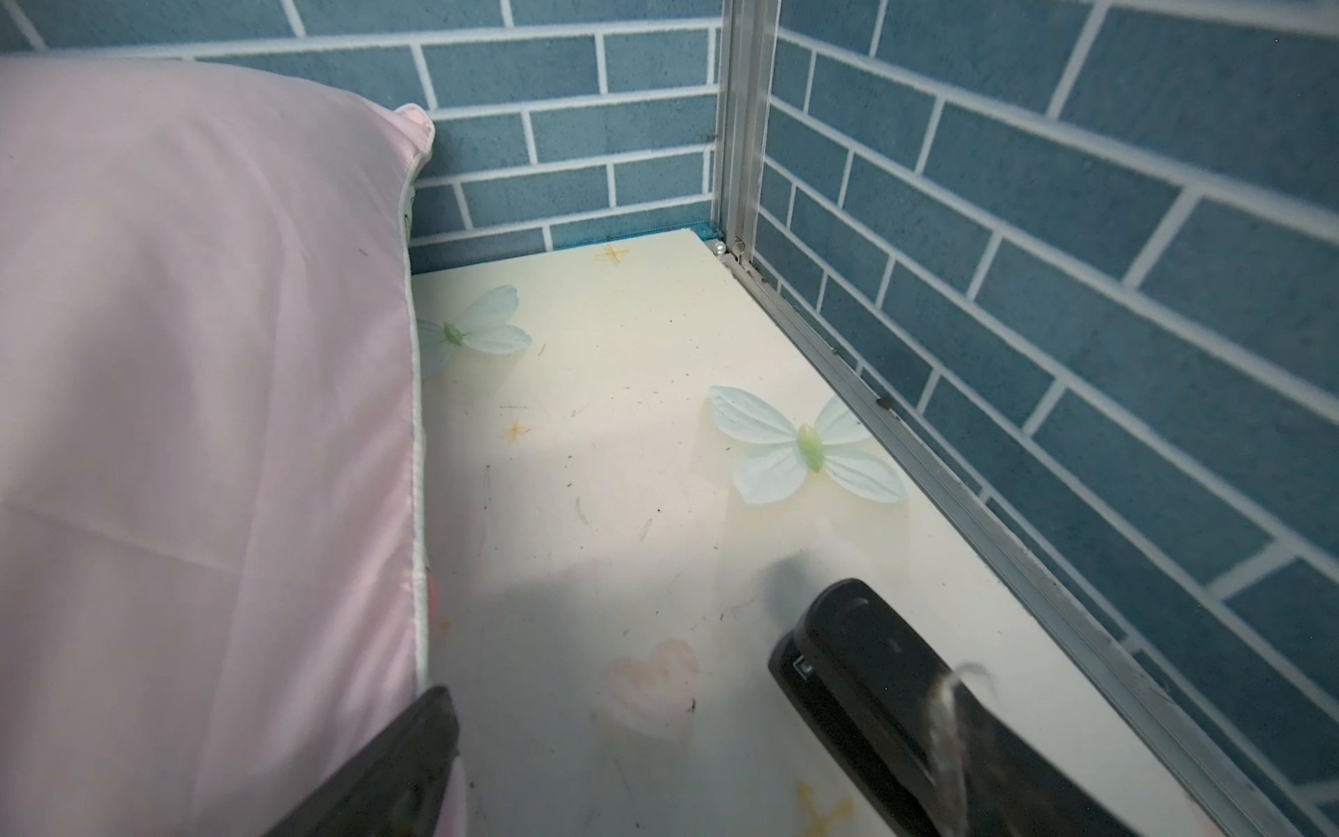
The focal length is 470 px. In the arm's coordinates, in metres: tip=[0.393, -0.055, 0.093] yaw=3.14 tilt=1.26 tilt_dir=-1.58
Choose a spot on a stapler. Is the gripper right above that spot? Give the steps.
Stapler: at (950, 777)
Where the gripper would land: (673, 795)
Offset right in the picture ≈ 0.049 m
Offset up in the picture ≈ -0.013 m, after correcting for the viewing angle (in raw pixels, the point is above the landing spot)
Picture right, in the arm's axes = (cos(yaw), sin(yaw)) = (cos(3.14), sin(3.14)) = (-1.000, 0.002)
Picture up, in the arm's axes = (-sin(yaw), cos(yaw)) = (-0.002, -1.000)
Move = offset right × picture right + offset up × picture up = 0.049 × (-1.000, 0.002) + (-0.013) × (-0.002, -1.000) = (-0.049, 0.013) m
New position = tip + move = (0.393, -0.055) + (-0.049, 0.013) = (0.344, -0.042) m
Length of the move = √((-0.049)² + 0.013²) = 0.051 m
Lined up (within 0.02 m)? 0.051 ≥ 0.02, so no
